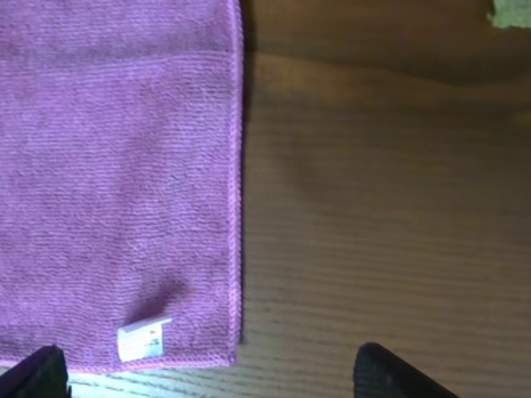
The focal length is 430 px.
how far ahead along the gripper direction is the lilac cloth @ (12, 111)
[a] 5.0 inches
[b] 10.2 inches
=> a
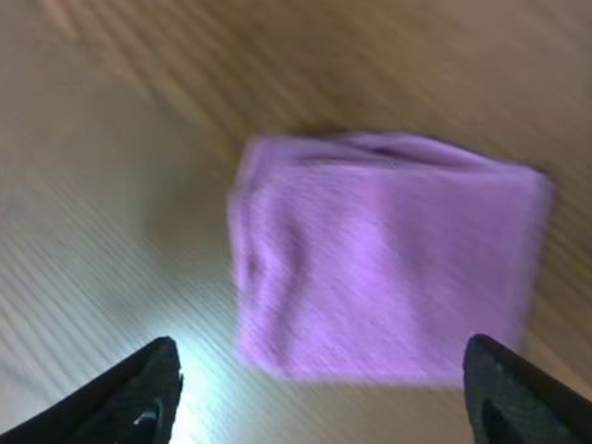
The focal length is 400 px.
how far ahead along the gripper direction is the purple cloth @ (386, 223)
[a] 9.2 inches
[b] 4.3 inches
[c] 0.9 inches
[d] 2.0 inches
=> b
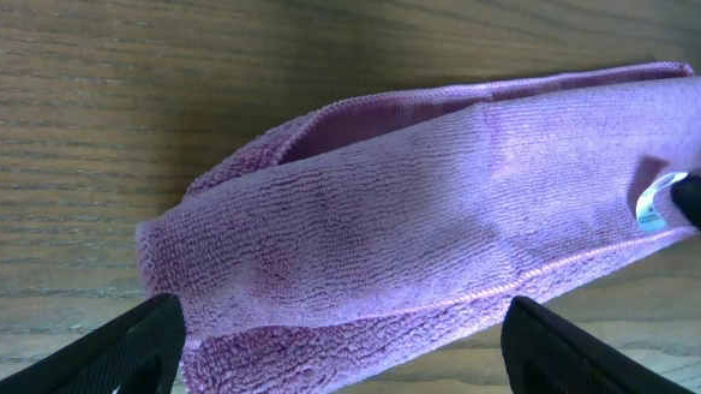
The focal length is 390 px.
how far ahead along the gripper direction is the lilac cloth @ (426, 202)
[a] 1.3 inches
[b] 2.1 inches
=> b
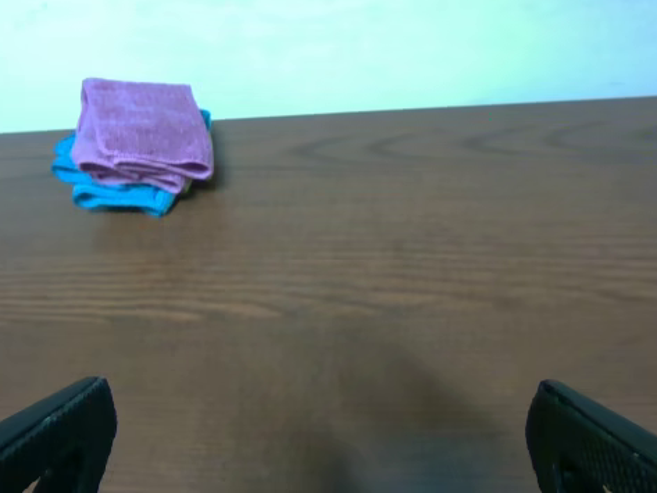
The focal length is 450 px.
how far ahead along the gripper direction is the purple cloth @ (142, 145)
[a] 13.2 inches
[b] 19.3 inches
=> a
